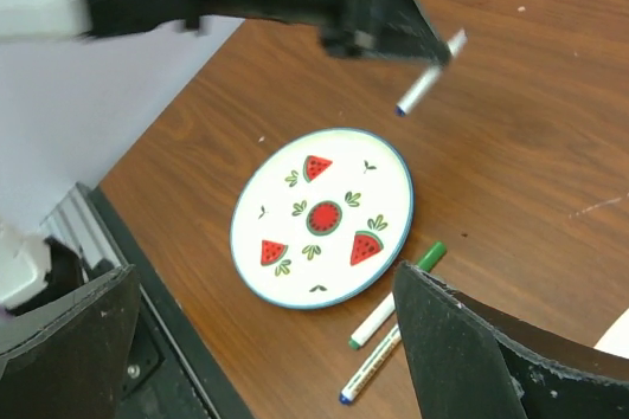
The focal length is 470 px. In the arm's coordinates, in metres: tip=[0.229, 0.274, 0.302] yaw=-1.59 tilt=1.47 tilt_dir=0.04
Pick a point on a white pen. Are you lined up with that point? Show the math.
White pen: pixel (429, 78)
Where the gripper would land if it went straight down: (457, 416)
Error right in the image ≈ 0.052 m (measured in the arm's xy plane; from this camera angle, the point appears left of the landing spot)
Error up in the image ≈ 0.254 m
Image right, in the arm's axes = (cos(yaw), sin(yaw)) = (cos(-1.59), sin(-1.59)) = (-0.019, -1.000)
Image up, in the arm's axes = (-sin(yaw), cos(yaw)) = (1.000, -0.019)
Move = error right * image right + error up * image up = 0.052 * (-0.019, -1.000) + 0.254 * (1.000, -0.019) = (0.253, -0.057) m
New position = tip + move = (0.229, 0.274) + (0.253, -0.057) = (0.482, 0.217) m
Distance to move = sqrt(0.253^2 + (-0.057)^2) = 0.259 m
Lined up (within 0.02 m)? 0.259 >= 0.02, so no
